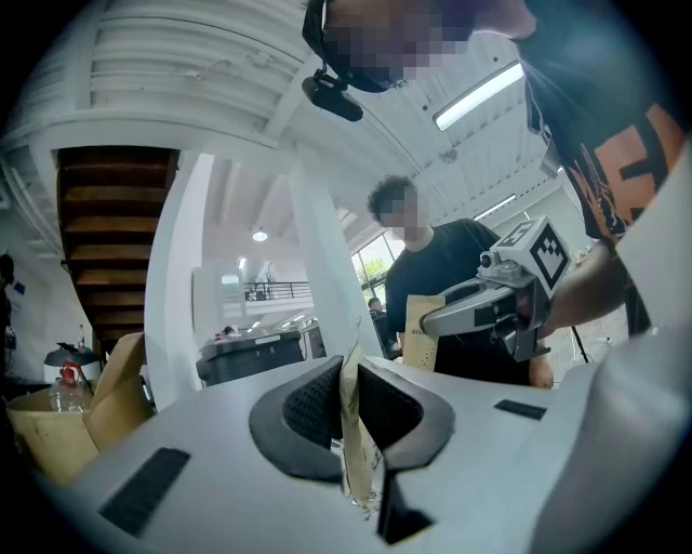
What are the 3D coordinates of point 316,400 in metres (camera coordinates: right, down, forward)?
(-0.017, 0.069, 0.076)

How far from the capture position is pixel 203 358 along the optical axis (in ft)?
1.81

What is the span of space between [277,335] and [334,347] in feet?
1.04

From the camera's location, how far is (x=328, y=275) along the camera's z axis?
0.89 meters

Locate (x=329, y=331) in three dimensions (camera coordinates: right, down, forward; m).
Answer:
(-0.102, 0.315, 0.891)

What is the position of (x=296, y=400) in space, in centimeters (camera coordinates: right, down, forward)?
(-2.4, 5.9, 6.4)

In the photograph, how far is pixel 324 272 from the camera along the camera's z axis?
90.4 centimetres

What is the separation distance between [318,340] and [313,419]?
3.778 ft

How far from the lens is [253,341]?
68.7cm

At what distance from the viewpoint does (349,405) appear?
0.09 metres

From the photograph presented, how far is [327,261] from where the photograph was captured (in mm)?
891

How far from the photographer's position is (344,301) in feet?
2.78

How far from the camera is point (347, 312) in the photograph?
2.738 ft

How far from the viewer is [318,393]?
78 millimetres
